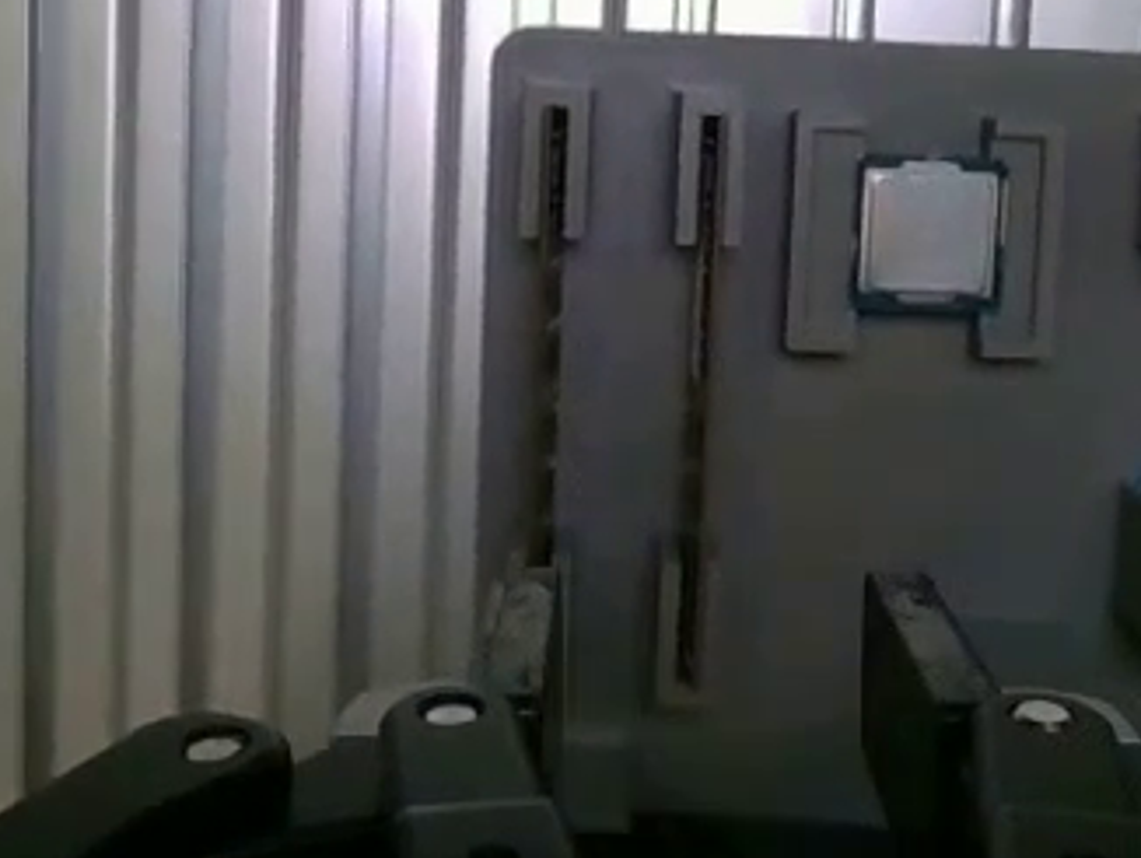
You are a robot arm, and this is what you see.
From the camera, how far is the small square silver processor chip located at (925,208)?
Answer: Somewhere near 12.8 inches.
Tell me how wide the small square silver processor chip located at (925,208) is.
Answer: I'd put it at 1.3 inches.
